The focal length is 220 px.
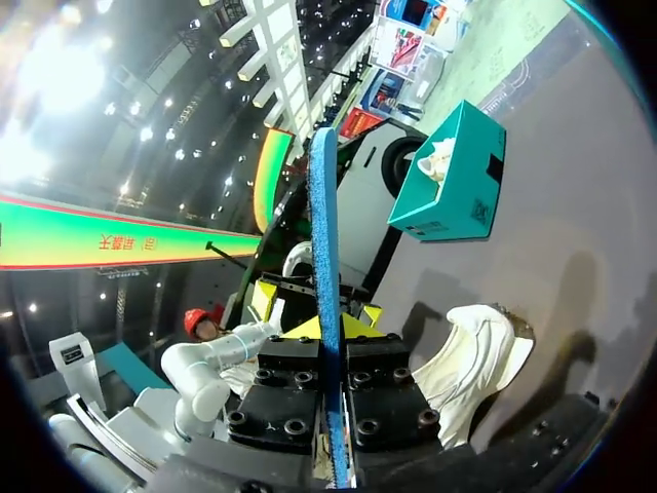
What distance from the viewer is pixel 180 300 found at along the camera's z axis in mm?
5710

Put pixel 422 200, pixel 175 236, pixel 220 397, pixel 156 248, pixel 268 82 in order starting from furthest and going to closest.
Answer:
pixel 268 82 → pixel 175 236 → pixel 156 248 → pixel 422 200 → pixel 220 397

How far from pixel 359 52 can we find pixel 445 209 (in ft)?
30.86

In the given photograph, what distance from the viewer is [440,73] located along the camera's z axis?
4298mm

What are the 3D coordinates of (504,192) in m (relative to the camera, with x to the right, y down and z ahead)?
(0.353, -0.091, 0.340)

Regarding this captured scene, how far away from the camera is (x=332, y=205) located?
0.08 metres

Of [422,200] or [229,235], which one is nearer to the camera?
[422,200]

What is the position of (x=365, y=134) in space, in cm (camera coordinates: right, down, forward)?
(44.6, -140.3, 272.9)

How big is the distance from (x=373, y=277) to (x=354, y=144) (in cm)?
176.1

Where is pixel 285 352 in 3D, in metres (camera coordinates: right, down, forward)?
(-0.018, 0.045, 0.075)

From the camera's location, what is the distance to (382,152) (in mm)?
2722

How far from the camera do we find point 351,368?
0.07m

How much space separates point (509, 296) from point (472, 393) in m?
0.16

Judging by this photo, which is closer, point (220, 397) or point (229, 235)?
point (220, 397)

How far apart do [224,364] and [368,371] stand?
0.59 m

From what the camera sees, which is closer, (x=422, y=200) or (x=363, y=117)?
(x=422, y=200)

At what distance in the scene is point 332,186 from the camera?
0.263 feet

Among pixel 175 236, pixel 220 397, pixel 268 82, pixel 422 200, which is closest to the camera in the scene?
pixel 220 397

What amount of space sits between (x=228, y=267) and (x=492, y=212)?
722.0 centimetres

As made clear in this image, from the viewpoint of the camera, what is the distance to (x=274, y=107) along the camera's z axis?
6521mm

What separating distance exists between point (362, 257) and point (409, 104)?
17.922ft

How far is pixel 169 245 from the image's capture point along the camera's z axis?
4904 millimetres

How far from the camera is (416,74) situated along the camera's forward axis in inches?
193.09
